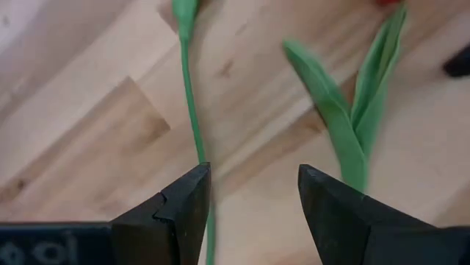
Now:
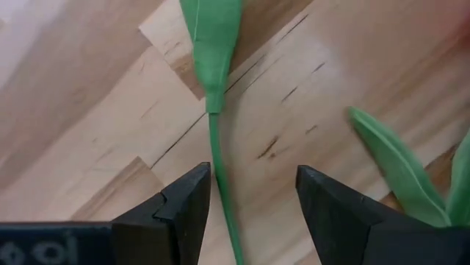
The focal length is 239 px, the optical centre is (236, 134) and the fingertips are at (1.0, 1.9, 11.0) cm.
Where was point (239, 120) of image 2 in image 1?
[204, 50]
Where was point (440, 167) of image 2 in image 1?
[351, 83]
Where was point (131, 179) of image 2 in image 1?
[122, 95]
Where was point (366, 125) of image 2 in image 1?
[297, 55]
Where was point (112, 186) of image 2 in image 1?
[108, 99]
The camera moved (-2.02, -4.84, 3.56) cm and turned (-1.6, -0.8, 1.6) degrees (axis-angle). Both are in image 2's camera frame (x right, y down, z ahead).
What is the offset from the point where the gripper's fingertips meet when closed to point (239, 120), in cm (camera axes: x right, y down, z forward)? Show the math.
In image 1: (204, 50)
Lens distortion: small
With the camera's turn undone = (204, 50) rotated by (1.6, 0.8, -1.6) degrees = (205, 43)
Shift in y = 43 - 120 = -77 px
Pixels from centre = 43 - 134 = -91 px
Depth = (focal length * move down - pixels from centre * move ahead) / shift = (239 * (-4.84) - (-91) * 3.56) / (-77) = (-1156.76 - (-323.96)) / (-77) = -832.8 / (-77) = 10.8 cm
Right of the camera = (x - centre x) * depth / focal length = (239 - 236) * 10.8 / 239 = 0.1 cm
Down from the camera = (y - centre y) * depth / focal length = (120 - 134) * 10.8 / 239 = -0.6 cm
Offset = (right, down, depth) - fingertips = (0.1, -0.6, 10.8) - (1.0, 1.9, 11.0) = (-0.9, -2.5, -0.2) cm
Is that point where the fingertips would close? no
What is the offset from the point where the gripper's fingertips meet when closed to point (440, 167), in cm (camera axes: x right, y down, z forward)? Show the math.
In image 1: (351, 83)
Lens distortion: small
With the camera's turn undone = (351, 83) rotated by (1.6, 0.8, -1.6) degrees = (354, 72)
Shift in y = 72 - 167 = -95 px
Pixels from centre = 72 - 134 = -62 px
Depth = (focal length * move down - pixels from centre * move ahead) / shift = (239 * (-4.84) - (-62) * 3.56) / (-95) = (-1156.76 - (-220.72)) / (-95) = -936.04 / (-95) = 9.9 cm
Right of the camera ≈ 8.6 cm
Down from the camera ≈ 1.4 cm
Offset = (right, down, depth) - fingertips = (8.6, 1.4, 9.9) - (1.0, 1.9, 11.0) = (7.6, -0.5, -1.1) cm
Is that point where the fingertips would close? no
